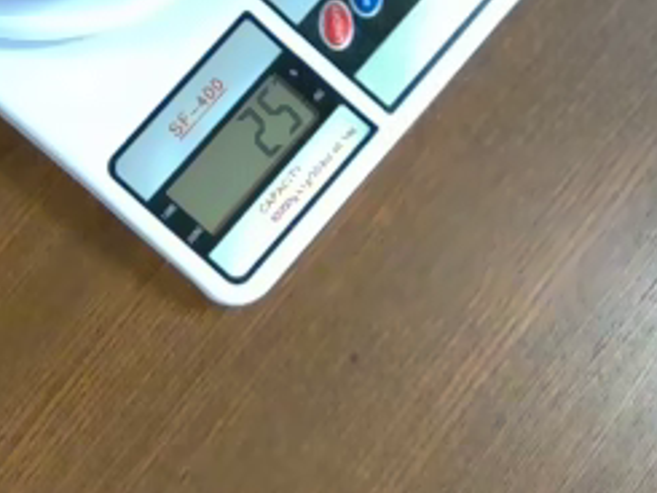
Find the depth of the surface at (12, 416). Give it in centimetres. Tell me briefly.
Maybe 26.2 centimetres.

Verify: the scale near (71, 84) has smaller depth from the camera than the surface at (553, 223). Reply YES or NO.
YES

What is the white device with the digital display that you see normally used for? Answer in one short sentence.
It is normally used for measuring how much things weigh.

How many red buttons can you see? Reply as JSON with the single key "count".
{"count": 1}

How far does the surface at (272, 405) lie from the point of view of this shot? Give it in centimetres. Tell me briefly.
The surface at (272, 405) sits about 27.9 centimetres away.

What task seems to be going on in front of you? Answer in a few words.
Weighing something

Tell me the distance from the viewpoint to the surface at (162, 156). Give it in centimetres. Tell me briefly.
The camera is 26.6 centimetres from the surface at (162, 156).

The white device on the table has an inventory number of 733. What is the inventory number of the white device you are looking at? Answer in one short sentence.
Its inventory number is 733.

